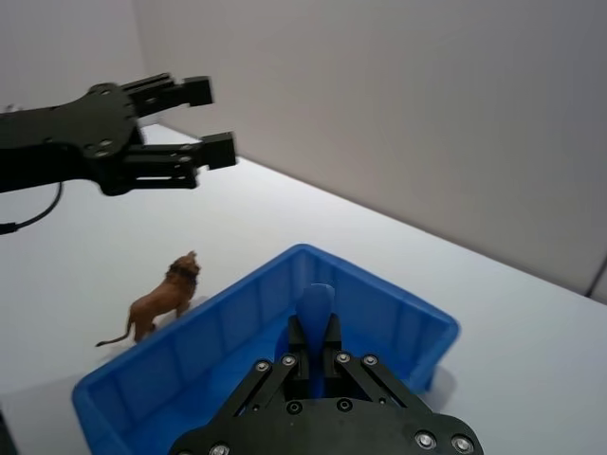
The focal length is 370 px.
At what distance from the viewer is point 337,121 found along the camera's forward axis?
58.8 cm

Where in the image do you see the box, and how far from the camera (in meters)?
[238,313], 0.350 meters

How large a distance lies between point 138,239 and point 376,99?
39.4cm

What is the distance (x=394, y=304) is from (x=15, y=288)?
0.447 metres

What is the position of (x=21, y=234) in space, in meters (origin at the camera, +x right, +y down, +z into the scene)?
(-0.414, 0.010, 0.547)

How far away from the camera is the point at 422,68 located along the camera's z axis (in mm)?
466

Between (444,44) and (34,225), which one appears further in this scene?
(34,225)

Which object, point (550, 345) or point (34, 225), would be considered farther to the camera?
point (34, 225)

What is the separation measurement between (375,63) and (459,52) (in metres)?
0.115

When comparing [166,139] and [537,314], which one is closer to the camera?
[537,314]

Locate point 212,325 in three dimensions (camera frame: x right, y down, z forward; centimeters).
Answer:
(-7.9, 8.7, 33.1)

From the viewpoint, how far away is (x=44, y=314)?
0.415 m

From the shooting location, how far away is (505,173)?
17.65 inches

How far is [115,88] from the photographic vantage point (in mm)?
240

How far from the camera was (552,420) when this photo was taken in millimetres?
309

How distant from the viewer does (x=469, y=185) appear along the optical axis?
0.484 metres

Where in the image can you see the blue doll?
(316, 311)

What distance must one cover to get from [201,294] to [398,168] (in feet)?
1.072

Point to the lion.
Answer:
(162,301)

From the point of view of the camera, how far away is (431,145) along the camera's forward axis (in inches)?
19.67
